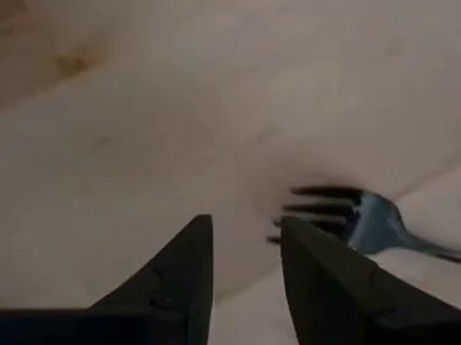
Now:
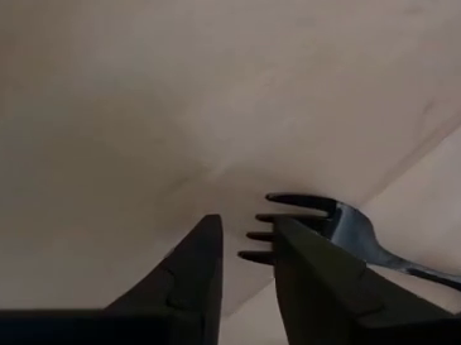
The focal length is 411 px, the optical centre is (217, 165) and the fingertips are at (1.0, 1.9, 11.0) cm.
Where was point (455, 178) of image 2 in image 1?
out of view
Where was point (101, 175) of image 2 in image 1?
[189, 129]
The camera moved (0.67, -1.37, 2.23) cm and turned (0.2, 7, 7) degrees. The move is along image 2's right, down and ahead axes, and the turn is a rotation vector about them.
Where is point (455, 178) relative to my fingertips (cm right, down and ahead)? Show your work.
In image 1: out of view, so can't triangulate
Depth by eye ≈ 17.5 cm
Right of the camera = (x − centre x) × depth / focal length = (455 − 217) × 17.5 / 411 = 10.1 cm
Down from the camera = (y − centre y) × depth / focal length = (178 − 165) × 17.5 / 411 = 0.6 cm
From the fingertips = (right, down, depth) − fingertips = (10.1, 0.6, 17.5) − (1.0, 1.9, 11.0) = (9.1, -1.3, 6.5) cm
Between the fingers? no
